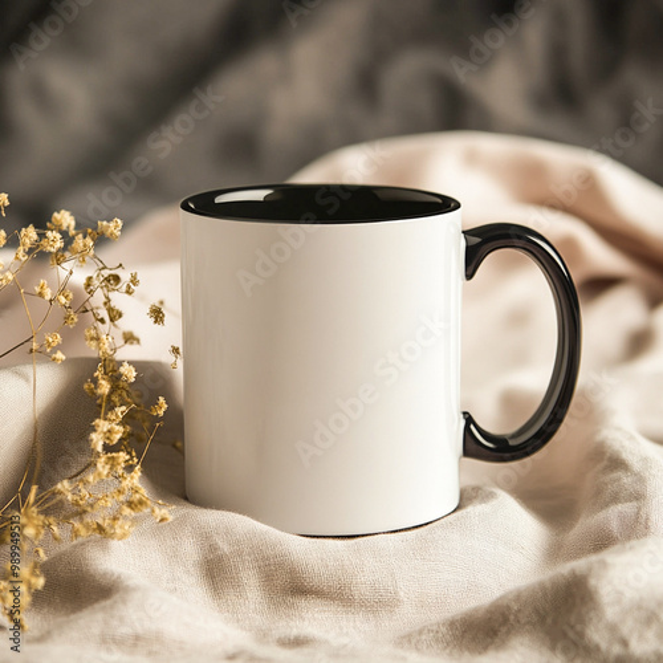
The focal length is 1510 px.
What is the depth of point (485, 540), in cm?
42.1
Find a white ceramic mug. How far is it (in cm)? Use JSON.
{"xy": [341, 356], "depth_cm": 41.3}
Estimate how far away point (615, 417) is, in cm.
49.2
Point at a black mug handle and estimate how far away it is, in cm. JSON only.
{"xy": [564, 356], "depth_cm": 45.0}
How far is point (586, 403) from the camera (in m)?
0.512
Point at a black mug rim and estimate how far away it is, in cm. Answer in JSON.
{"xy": [313, 204], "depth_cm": 46.2}
